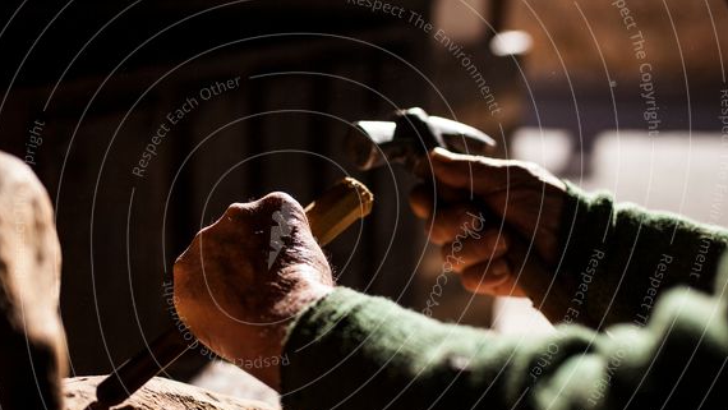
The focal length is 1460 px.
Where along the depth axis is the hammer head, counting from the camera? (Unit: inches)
Its depth is about 45.7 inches.
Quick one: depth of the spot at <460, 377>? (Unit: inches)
About 37.1 inches.
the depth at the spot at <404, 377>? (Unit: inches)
Estimated at 37.2 inches.
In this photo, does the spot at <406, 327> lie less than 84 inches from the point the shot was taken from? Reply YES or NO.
YES.
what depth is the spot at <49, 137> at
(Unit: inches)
Depth: 48.9 inches.
